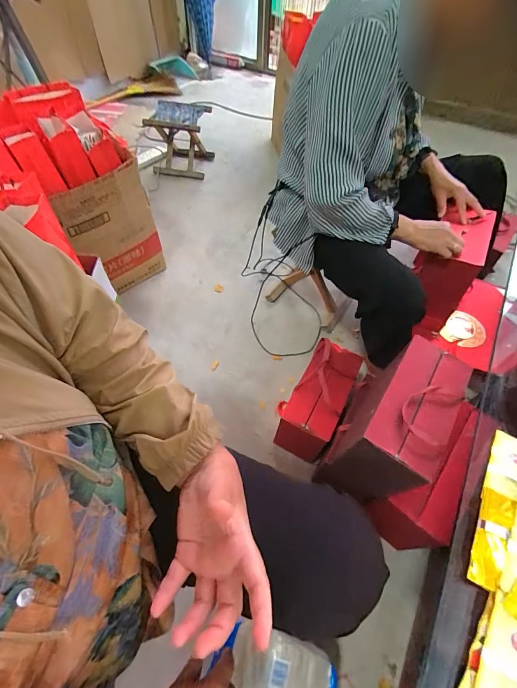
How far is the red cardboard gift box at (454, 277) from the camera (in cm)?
92.3
